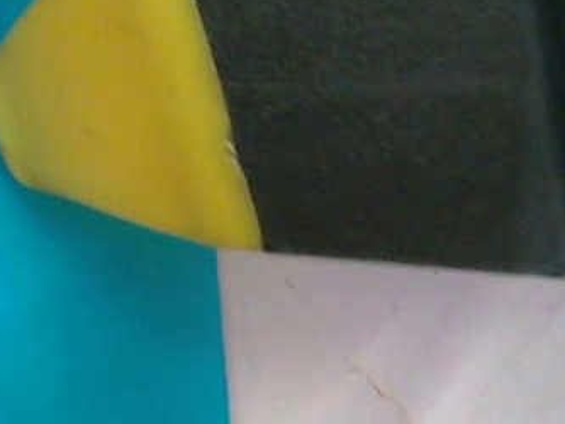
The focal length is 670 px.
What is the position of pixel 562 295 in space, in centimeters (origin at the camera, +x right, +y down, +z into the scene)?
(8.1, 2.4, 19.2)

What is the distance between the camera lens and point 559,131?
0.208 feet

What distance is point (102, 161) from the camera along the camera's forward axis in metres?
0.073

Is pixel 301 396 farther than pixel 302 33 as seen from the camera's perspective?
Yes

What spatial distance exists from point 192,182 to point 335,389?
0.079 meters

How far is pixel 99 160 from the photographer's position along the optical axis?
73 mm

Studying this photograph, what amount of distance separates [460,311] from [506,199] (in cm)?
10.1

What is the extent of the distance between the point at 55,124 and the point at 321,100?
33mm

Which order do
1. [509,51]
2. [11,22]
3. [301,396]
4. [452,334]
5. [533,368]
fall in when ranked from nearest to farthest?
[509,51] → [11,22] → [301,396] → [452,334] → [533,368]

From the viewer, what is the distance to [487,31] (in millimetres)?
61

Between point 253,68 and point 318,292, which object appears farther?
point 318,292

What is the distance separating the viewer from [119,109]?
6.8cm

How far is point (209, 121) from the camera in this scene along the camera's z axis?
64mm

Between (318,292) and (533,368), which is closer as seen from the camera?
(318,292)

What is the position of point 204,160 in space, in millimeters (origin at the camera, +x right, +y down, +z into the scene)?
(-8, -5, 65)

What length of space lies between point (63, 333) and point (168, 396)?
0.070 ft

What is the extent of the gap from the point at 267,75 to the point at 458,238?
0.024 m

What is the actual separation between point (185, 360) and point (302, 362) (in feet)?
0.088

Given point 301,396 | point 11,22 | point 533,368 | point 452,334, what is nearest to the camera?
point 11,22

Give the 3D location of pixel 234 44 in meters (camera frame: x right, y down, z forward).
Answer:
(-0.004, -0.015, 0.062)

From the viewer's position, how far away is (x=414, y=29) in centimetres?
6.1

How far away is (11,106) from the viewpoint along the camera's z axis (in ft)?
0.266

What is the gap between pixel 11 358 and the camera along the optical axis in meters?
0.090
